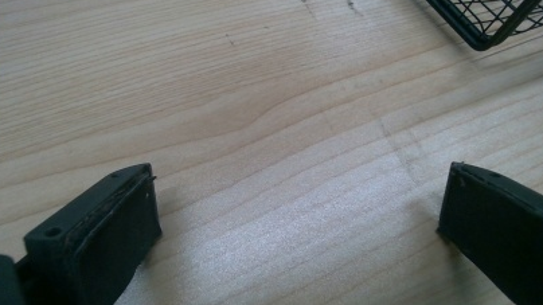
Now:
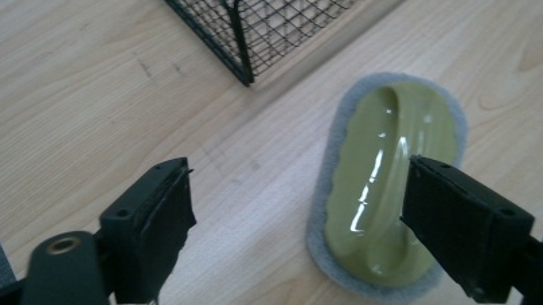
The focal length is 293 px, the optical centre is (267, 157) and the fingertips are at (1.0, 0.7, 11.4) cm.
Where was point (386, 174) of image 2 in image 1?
out of view
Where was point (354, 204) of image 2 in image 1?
out of view
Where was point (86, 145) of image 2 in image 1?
[180, 62]
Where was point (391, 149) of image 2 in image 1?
out of view
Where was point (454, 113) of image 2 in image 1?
out of view
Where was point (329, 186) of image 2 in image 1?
out of view
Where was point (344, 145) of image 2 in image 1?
out of view
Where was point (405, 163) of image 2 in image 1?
out of view
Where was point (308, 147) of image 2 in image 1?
out of view
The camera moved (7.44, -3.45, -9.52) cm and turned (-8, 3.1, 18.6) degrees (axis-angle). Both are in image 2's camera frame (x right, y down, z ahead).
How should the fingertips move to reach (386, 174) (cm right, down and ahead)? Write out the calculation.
Same point in image 1: out of view, so can't triangulate
Depth by eye ~ 15.1 cm
Right of the camera = (x - centre x) * depth / focal length = (386 - 267) * 15.1 / 293 = 6.1 cm
Down from the camera = (y - centre y) * depth / focal length = (174 - 157) * 15.1 / 293 = 0.9 cm
Offset = (right, down, depth) - fingertips = (6.1, 0.9, 15.1) - (1.0, 0.7, 11.4) = (5.1, 0.2, 3.7) cm
Is that point where the fingertips would close? no
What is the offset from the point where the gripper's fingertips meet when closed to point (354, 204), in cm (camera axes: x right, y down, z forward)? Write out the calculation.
Same point in image 1: out of view, so can't triangulate
Depth by eye ~ 15.4 cm
Right of the camera = (x - centre x) * depth / focal length = (354 - 267) * 15.4 / 293 = 4.6 cm
Down from the camera = (y - centre y) * depth / focal length = (204 - 157) * 15.4 / 293 = 2.5 cm
Offset = (right, down, depth) - fingertips = (4.6, 2.5, 15.4) - (1.0, 0.7, 11.4) = (3.6, 1.8, 4.0) cm
Is that point where the fingertips would close? no
